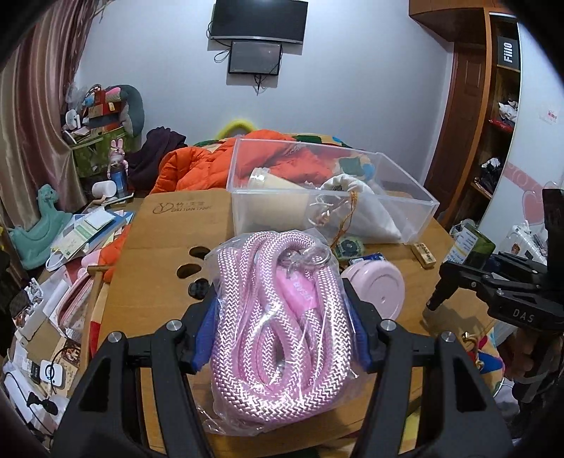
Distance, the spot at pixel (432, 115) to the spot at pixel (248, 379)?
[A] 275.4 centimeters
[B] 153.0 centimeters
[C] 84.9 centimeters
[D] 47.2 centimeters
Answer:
A
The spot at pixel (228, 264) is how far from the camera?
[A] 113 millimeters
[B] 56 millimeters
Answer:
A
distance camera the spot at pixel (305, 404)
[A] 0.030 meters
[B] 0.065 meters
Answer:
B
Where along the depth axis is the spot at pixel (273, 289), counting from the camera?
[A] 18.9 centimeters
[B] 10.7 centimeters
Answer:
B
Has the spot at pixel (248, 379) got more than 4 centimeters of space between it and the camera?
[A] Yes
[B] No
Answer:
A
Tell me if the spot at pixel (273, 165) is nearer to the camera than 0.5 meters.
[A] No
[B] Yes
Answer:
B
